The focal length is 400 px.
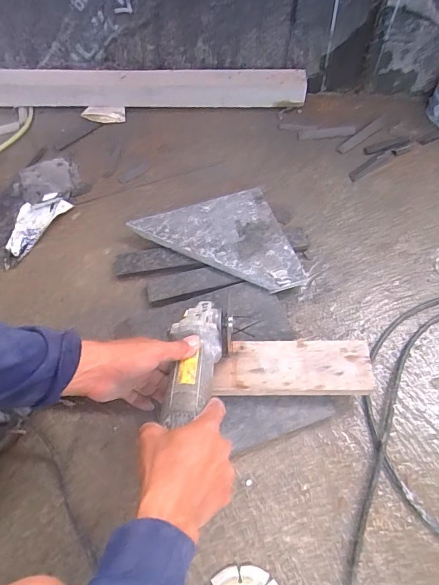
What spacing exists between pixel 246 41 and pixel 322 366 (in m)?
0.783

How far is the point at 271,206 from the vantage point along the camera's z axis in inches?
31.76

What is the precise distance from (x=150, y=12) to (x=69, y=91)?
0.259m

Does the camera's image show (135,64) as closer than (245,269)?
No

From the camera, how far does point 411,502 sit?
0.541 meters

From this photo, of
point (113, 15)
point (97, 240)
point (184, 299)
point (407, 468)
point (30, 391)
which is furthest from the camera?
point (113, 15)

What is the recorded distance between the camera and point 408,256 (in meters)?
0.758

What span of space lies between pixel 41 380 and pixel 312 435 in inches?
15.46

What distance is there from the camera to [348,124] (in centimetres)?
95.0

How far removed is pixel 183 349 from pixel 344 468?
0.946 ft

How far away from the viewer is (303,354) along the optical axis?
610 mm

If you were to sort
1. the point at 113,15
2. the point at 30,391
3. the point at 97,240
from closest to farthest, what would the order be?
the point at 30,391 < the point at 97,240 < the point at 113,15

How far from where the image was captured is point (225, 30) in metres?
0.934

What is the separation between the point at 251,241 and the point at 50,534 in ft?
1.778

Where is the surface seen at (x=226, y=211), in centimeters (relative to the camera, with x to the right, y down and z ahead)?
(1.3, -15.7, 77.9)

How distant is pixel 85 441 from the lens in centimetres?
59.7

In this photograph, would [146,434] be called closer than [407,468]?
Yes

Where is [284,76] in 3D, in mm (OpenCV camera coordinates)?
(154, -514, 959)

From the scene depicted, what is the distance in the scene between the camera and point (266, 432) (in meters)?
0.581

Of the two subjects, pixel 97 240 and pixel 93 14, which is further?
pixel 93 14

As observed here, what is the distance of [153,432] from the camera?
42.6 cm

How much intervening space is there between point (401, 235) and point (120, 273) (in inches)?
21.29

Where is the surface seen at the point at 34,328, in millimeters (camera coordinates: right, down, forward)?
(-191, 38, 417)
